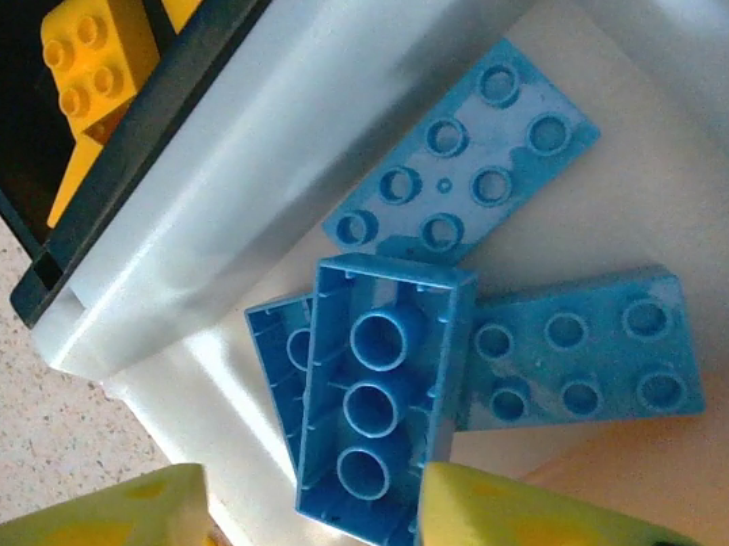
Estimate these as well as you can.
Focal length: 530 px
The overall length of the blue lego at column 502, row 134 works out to 5.5 cm.
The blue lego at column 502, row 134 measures 3.1 cm across.
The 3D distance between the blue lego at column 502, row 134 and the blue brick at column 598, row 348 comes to 5.4 cm.
